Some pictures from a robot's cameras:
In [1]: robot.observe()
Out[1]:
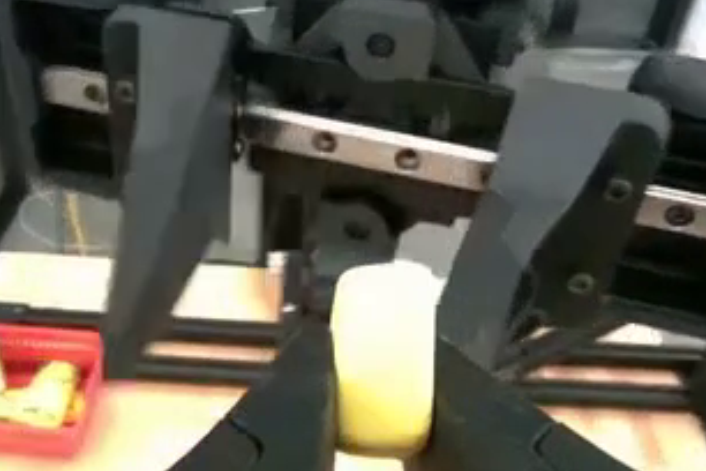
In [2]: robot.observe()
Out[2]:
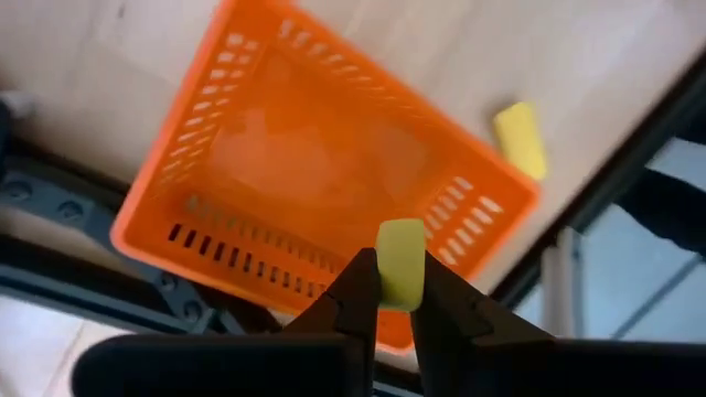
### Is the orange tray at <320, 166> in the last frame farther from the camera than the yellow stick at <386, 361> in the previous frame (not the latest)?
yep

